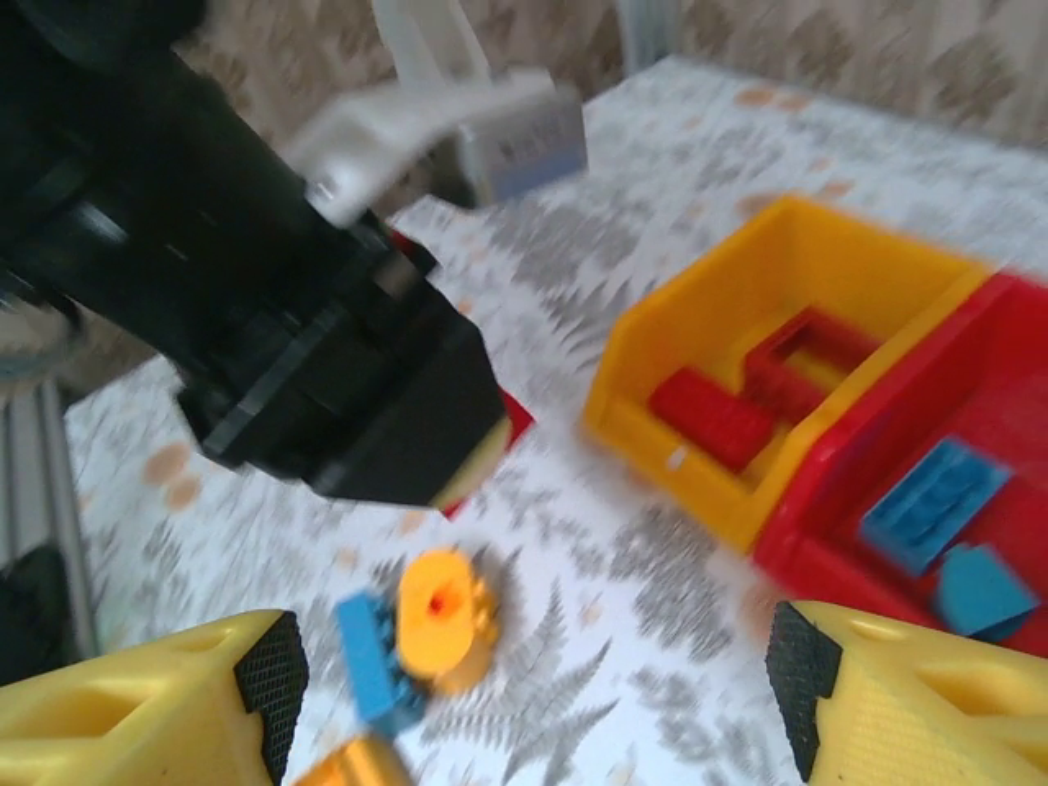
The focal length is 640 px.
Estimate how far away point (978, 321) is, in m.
0.29
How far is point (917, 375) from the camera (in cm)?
27.4
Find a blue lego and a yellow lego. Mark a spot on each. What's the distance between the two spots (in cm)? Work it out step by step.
Blue lego: at (940, 495), depth ≈ 29.3 cm
Yellow lego: at (446, 606), depth ≈ 31.0 cm
Difference in the image plane ≈ 23.8 cm
Depth difference = 31.0 − 29.3 = 1.7 cm
Straight-line distance = √(difference in the image plane² + depth difference²) = √(23.8² + 1.7²) = 23.9 cm
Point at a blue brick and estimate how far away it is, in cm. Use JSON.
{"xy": [984, 601], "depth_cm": 25.1}
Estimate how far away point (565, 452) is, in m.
0.39
